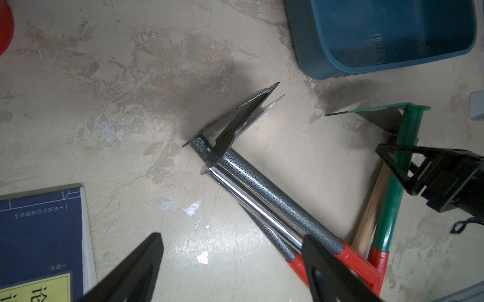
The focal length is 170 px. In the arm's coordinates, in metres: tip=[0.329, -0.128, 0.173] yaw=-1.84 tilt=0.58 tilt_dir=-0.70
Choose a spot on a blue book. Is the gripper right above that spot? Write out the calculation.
Blue book: pixel (46, 247)
Going straight down, the gripper lands at: (206, 190)
Error right in the picture ~ -0.176 m
Error up in the picture ~ -0.047 m
Picture right, in the arm's axes = (cos(yaw), sin(yaw)) = (cos(-1.84), sin(-1.84)) = (-0.266, -0.964)
Picture up, in the arm's axes = (-sin(yaw), cos(yaw)) = (0.964, -0.266)
Move = error right * picture right + error up * picture up = -0.176 * (-0.266, -0.964) + (-0.047) * (0.964, -0.266) = (0.002, 0.182) m
New position = tip + move = (0.329, -0.128) + (0.002, 0.182) = (0.331, 0.054) m
Distance to move = sqrt(0.002**2 + 0.182**2) = 0.182 m
Lined up (within 0.02 m)? 0.182 >= 0.02, so no
